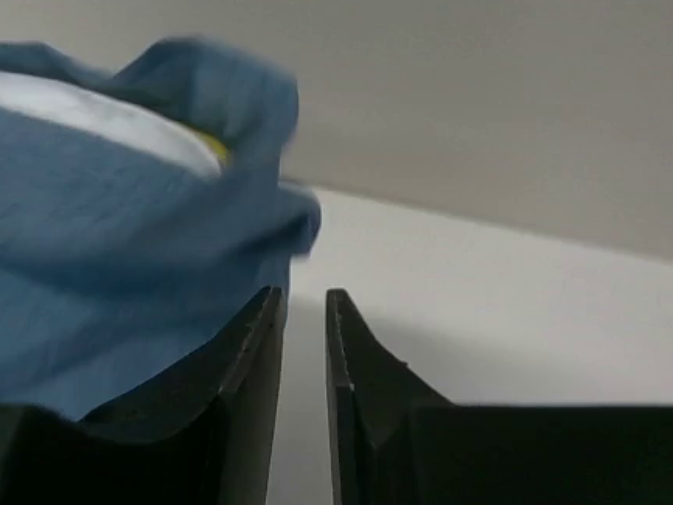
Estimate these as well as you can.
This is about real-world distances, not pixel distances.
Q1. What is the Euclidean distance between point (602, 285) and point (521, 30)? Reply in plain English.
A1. Estimated: 240 millimetres.

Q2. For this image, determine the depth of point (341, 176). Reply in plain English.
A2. 537 millimetres, roughly.

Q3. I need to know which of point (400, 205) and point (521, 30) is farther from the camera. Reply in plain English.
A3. Point (400, 205), I'd say.

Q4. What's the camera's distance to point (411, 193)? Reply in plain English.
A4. 527 millimetres.

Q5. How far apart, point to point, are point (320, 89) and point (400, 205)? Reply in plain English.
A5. Straight line: 146 millimetres.

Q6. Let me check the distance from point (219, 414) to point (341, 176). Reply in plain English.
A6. roughly 468 millimetres

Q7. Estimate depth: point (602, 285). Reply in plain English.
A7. I'd say 500 millimetres.

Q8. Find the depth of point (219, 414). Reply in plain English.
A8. Roughly 77 millimetres from the viewpoint.

